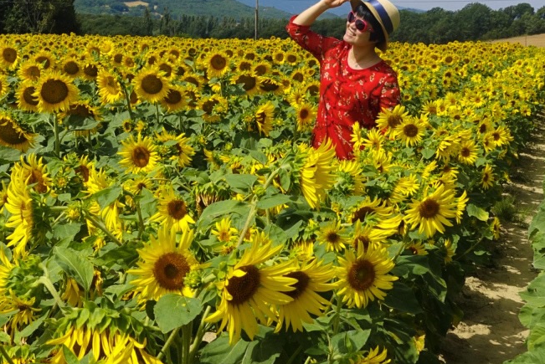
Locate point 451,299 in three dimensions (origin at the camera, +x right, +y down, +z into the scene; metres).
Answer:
(1.43, 0.94, 6.28)

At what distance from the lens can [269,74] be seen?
8818 mm

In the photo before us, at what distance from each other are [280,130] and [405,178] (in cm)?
364

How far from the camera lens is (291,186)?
269 cm

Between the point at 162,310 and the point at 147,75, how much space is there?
551 centimetres

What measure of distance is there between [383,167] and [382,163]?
110 millimetres

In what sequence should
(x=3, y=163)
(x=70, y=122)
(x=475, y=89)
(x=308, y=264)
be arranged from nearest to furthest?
(x=308, y=264) < (x=3, y=163) < (x=70, y=122) < (x=475, y=89)

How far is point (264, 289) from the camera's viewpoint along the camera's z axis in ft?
6.20

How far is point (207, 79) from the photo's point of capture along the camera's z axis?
865cm

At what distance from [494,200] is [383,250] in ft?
20.0

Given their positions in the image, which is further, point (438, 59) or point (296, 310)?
point (438, 59)

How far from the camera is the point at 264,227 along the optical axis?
2516 millimetres

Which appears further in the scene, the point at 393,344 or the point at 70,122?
the point at 70,122

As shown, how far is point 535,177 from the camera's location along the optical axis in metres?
12.4

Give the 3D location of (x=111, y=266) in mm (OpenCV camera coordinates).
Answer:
(-402, 210, 1744)

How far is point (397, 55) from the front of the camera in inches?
723

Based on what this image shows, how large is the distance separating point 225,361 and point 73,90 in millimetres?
3534

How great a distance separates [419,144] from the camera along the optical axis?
5.94m

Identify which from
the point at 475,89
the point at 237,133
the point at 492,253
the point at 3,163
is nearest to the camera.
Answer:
the point at 3,163

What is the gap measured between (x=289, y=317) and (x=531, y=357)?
1.27 m

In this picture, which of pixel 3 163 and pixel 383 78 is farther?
pixel 383 78

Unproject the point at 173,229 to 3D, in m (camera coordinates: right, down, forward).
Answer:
(-0.27, 0.13, 1.92)

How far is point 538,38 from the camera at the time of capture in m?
56.8
